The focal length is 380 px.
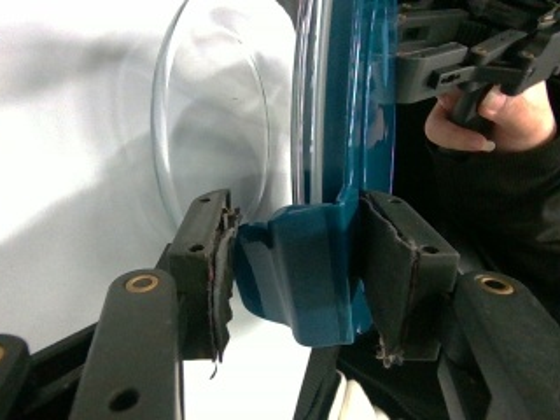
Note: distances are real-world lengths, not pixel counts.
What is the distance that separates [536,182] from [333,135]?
11.62 inches

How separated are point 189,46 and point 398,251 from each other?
0.188 meters

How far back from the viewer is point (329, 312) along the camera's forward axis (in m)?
0.100

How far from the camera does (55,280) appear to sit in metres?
0.113

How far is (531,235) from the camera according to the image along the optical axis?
0.348m

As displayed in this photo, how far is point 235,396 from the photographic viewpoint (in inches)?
5.95

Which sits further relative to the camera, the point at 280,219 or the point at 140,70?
the point at 140,70

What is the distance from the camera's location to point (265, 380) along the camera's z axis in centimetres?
16.7

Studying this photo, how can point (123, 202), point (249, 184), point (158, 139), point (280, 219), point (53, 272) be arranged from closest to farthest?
1. point (280, 219)
2. point (53, 272)
3. point (123, 202)
4. point (158, 139)
5. point (249, 184)

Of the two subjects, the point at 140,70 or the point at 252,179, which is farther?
the point at 252,179

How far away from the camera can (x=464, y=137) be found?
0.950 feet

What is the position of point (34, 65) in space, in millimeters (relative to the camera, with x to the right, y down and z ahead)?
(-91, -53, 133)

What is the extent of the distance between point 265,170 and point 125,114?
10.1cm

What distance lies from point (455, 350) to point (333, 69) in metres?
0.074

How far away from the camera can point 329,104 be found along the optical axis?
4.11 inches

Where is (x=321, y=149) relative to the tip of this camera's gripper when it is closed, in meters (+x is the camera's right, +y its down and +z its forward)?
(0.007, -0.023, -0.008)

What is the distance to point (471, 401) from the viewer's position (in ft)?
0.207

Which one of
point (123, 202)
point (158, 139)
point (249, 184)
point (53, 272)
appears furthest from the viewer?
point (249, 184)

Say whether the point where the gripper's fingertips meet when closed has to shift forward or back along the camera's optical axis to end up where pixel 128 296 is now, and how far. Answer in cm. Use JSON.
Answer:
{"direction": "back", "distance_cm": 4.9}

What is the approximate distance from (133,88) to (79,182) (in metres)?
0.060

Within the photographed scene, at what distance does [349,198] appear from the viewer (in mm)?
98

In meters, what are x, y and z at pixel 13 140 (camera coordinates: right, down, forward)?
(-0.087, -0.023, 0.118)

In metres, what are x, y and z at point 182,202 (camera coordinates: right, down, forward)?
(-0.045, -0.004, 0.173)

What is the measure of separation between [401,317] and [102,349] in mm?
56

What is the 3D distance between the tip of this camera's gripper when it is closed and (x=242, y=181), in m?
0.112

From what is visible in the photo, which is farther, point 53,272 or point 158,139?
point 158,139

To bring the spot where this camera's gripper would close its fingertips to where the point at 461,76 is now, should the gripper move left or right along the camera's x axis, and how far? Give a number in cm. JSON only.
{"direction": "right", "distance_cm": 8.6}
